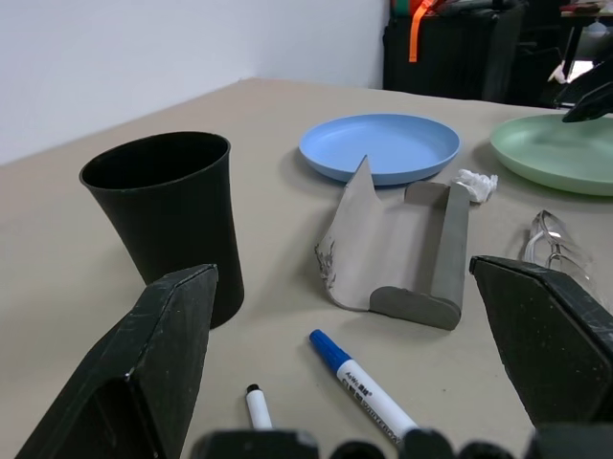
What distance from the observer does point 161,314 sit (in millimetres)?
68

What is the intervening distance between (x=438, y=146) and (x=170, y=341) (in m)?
0.47

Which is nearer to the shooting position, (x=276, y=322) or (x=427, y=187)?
(x=276, y=322)

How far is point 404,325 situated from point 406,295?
0.089ft

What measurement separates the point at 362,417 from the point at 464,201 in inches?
8.55

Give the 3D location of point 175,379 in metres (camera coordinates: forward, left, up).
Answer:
(0.070, 0.025, -0.028)

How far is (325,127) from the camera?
530 mm

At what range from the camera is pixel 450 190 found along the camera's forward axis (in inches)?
13.83

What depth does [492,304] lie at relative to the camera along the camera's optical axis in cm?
9.3

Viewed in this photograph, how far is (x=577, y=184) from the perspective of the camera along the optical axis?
1.187 ft

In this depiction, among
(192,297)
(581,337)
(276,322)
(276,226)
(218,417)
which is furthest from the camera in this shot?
(276,226)

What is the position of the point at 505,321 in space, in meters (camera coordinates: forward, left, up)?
(0.087, -0.046, -0.021)

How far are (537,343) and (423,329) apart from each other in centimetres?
19.1

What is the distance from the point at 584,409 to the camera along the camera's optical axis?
63 mm

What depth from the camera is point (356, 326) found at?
263mm

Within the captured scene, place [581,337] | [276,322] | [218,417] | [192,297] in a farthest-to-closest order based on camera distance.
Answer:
[276,322]
[218,417]
[192,297]
[581,337]

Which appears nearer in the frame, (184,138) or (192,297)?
(192,297)

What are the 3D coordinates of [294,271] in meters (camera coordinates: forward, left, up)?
(0.313, 0.011, -0.033)

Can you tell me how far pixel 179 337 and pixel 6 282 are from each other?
339 mm

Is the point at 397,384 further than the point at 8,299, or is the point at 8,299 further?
the point at 8,299

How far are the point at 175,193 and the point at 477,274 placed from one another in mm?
155

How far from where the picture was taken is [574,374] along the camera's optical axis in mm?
65

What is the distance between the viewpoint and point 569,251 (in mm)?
304
